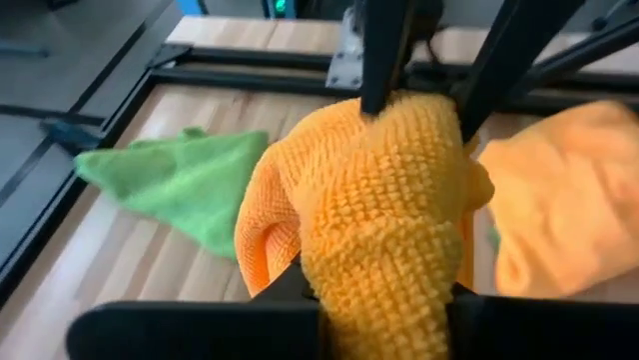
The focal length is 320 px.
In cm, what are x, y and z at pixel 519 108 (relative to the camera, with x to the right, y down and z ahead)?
(25.7, -9.6, 41.6)

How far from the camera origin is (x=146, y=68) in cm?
51.0

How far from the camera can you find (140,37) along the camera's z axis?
215.5 centimetres

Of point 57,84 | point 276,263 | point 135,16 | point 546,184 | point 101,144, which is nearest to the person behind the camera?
point 276,263

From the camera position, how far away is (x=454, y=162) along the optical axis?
73mm

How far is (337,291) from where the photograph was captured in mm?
61

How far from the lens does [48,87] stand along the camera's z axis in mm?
1942

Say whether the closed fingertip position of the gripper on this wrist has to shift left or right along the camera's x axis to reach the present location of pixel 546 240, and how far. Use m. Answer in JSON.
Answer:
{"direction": "right", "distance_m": 0.197}

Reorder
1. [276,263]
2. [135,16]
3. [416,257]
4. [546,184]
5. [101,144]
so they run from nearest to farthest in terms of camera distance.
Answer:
1. [416,257]
2. [276,263]
3. [546,184]
4. [101,144]
5. [135,16]

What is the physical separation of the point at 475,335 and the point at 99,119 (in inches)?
84.53

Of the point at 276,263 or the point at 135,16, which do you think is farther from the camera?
the point at 135,16

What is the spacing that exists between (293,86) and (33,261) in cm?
38.2

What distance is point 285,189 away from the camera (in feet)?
0.319

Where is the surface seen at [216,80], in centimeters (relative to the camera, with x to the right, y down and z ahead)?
(-16.1, -15.6, 49.2)

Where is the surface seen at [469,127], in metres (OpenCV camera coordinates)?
(0.035, -0.013, 0.076)

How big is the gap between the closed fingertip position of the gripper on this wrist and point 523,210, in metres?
0.279

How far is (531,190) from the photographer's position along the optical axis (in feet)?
1.058

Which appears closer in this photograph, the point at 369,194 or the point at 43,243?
the point at 369,194

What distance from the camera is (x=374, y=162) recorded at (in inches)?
2.86

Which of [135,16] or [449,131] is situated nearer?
[449,131]

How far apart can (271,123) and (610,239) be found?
0.387 metres

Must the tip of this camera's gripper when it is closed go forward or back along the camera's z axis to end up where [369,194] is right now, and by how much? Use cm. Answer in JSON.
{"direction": "back", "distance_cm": 4.0}

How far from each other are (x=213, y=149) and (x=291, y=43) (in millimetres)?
254

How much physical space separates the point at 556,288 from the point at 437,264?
305 mm

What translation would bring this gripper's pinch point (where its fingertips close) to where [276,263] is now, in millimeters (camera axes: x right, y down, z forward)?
(-27, 11, 10)

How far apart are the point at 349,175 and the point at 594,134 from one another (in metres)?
0.394

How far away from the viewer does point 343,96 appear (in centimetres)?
46.0
